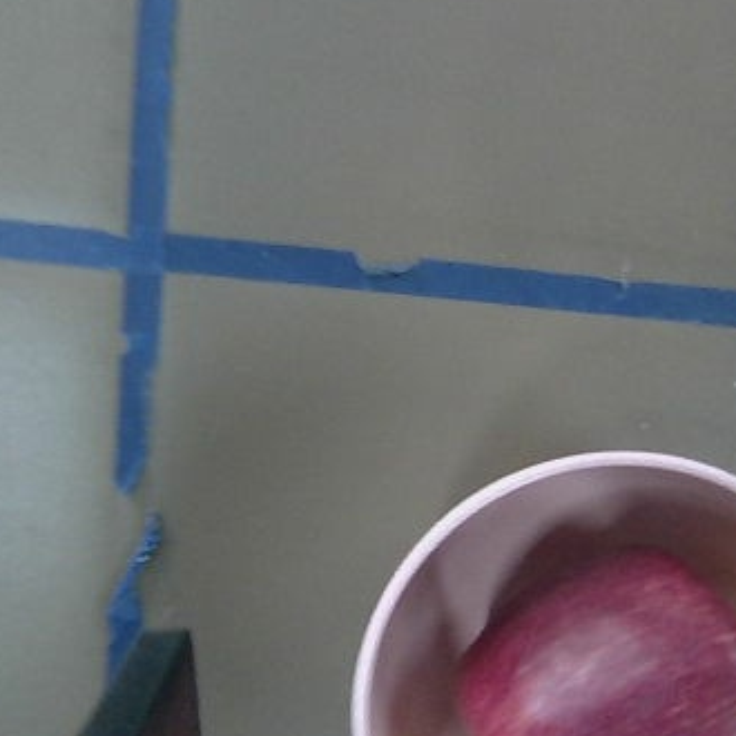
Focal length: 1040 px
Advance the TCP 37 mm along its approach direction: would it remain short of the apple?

yes

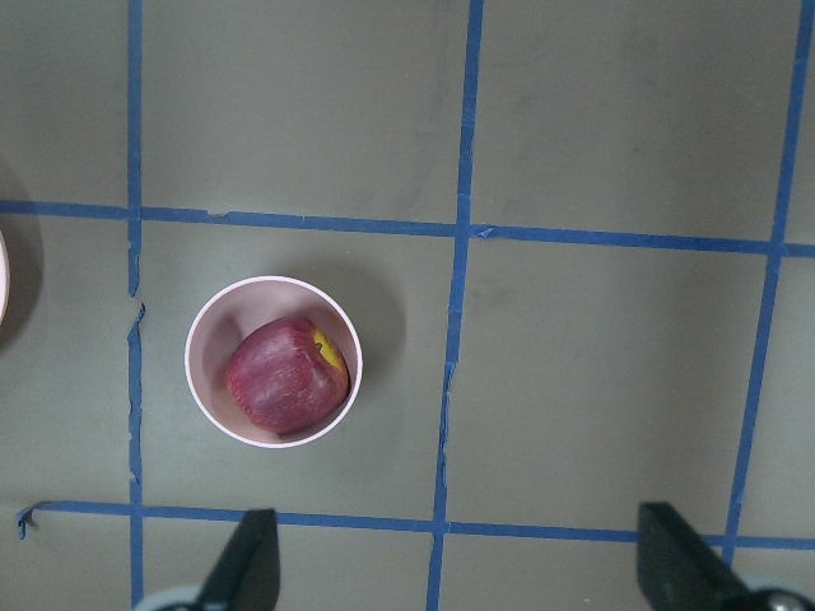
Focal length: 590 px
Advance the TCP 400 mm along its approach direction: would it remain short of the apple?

no

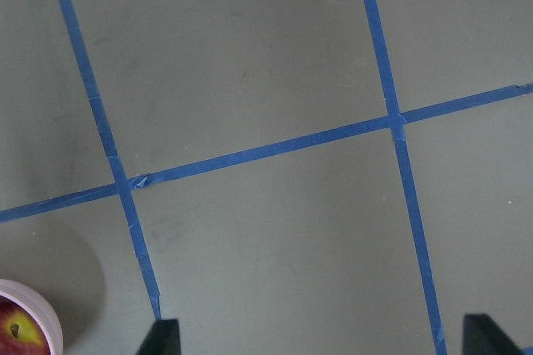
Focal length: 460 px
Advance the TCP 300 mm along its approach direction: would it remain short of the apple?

no

